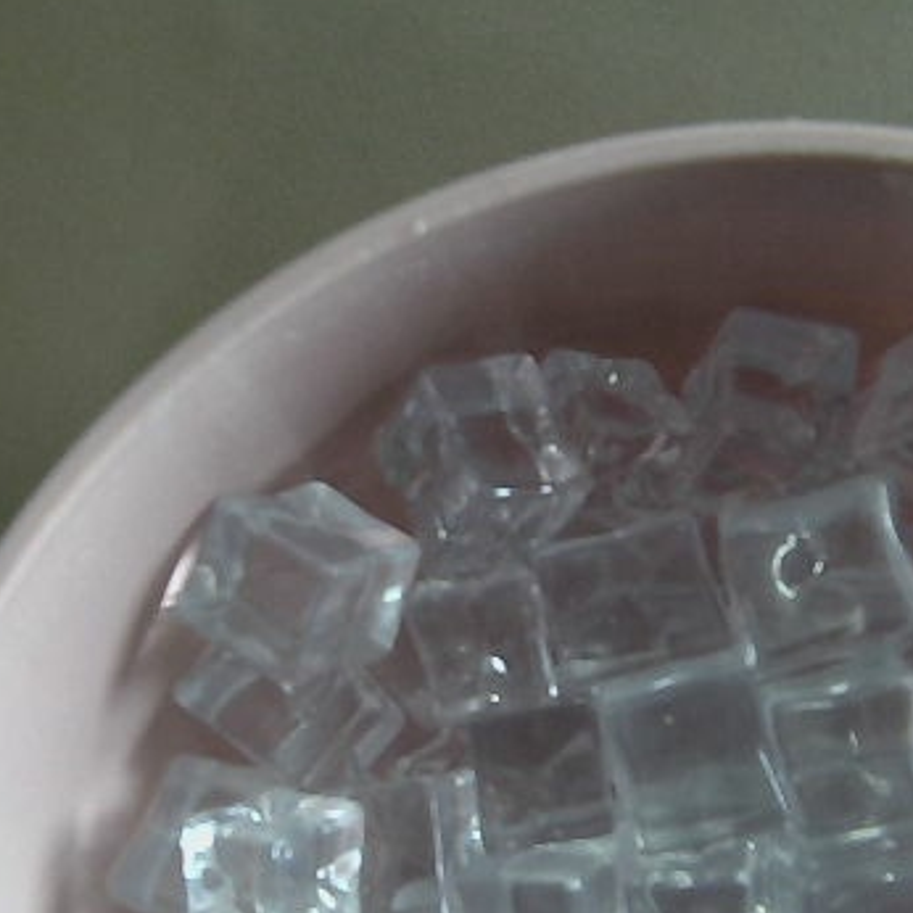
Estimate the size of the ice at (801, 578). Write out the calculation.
Actual span ≈ 2.5 cm
Edges: (730, 594), (908, 556)
Span in pixels = √((908 - 730)² + (594 - 556)²) = 182 px
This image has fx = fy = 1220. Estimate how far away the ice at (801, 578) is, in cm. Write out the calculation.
Depth = focal length × actual span / span in pixels = 1220 × 2.5 / 182 = 16.8 cm
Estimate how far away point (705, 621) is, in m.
0.170
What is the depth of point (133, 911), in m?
0.180
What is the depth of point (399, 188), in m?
0.221
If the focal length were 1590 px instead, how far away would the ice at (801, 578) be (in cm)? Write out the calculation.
Depth = focal length × actual span / span in pixels = 1590 × 2.5 / 182 = 21.8 cm
